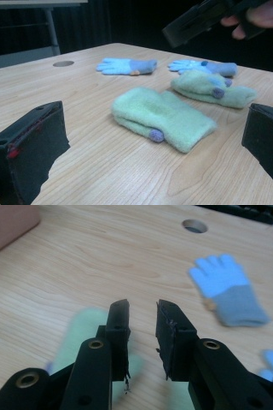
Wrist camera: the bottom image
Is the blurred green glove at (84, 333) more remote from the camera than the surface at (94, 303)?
No
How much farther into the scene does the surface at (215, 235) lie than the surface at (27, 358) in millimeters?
176
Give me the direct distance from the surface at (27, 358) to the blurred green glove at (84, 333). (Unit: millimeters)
63
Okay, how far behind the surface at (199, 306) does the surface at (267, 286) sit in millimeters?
40
